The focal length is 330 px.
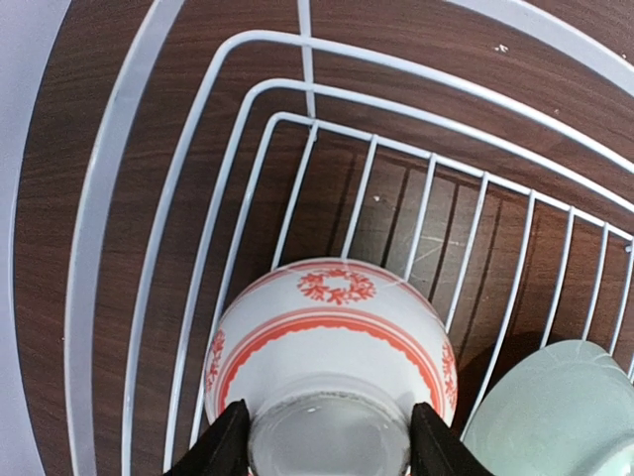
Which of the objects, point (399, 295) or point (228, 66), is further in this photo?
point (228, 66)

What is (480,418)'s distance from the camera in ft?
0.475

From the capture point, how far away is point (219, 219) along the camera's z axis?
7.14 inches

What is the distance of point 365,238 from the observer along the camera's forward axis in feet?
0.587

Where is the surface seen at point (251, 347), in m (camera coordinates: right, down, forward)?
(-0.024, 0.033, 0.104)

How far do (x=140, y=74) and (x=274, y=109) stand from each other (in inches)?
4.65

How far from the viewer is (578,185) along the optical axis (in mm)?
175

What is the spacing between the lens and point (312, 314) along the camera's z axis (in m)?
0.108

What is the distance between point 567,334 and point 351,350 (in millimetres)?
172

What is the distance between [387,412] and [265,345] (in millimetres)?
43

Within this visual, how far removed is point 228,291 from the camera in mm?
181

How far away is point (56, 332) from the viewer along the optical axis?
0.185 m

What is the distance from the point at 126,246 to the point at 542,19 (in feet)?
0.745

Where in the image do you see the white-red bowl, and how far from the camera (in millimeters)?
(332, 337), 102 millimeters

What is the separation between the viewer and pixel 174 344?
7.17 inches

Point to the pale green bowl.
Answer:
(555,416)

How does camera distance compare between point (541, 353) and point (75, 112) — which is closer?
point (541, 353)

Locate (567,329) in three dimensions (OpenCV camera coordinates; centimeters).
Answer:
(15.9, 5.4, 17.6)
